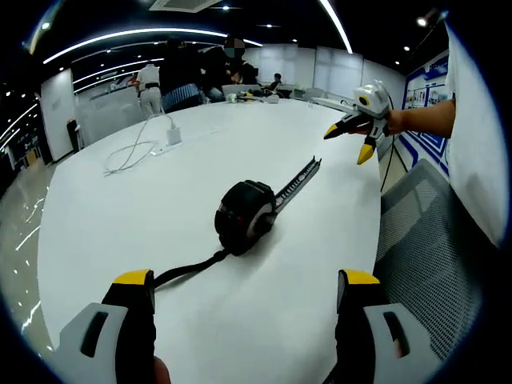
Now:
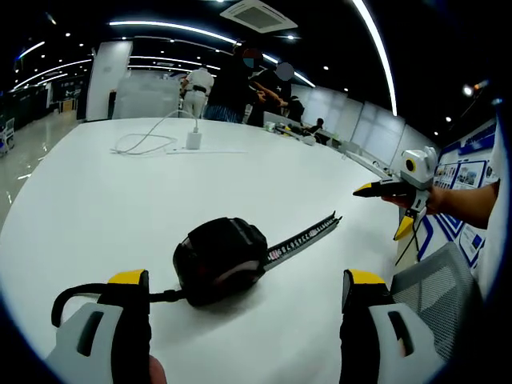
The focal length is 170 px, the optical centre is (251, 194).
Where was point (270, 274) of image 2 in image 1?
[281, 215]
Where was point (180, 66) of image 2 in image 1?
[123, 70]
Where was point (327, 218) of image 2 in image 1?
[309, 163]
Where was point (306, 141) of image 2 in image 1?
[270, 100]
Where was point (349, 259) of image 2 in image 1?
[337, 190]
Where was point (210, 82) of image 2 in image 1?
[158, 75]
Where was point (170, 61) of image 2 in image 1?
[113, 70]
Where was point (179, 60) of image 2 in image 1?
[121, 65]
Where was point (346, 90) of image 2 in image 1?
[294, 40]
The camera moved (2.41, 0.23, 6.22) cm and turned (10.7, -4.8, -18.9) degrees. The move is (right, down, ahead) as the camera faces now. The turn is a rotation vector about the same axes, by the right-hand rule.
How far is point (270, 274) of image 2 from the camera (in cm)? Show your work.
In image 1: (281, 215)
Lens distortion: too large to triangulate
Depth by eye ≈ 19.6 cm
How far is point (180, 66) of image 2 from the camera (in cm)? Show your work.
In image 1: (123, 70)
Lens distortion: too large to triangulate
Depth by eye ≈ 440.8 cm
